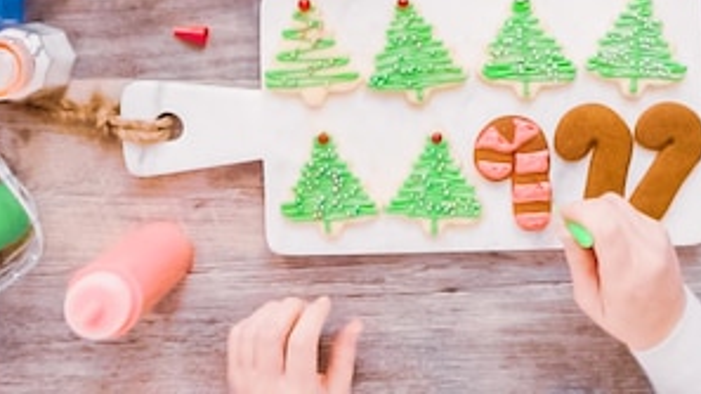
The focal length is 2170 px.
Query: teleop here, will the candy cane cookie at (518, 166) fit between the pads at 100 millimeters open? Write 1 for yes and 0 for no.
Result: 1
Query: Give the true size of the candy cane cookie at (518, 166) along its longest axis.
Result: Approx. 8.5 centimeters.
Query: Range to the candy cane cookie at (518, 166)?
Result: Approx. 156.1 centimeters.
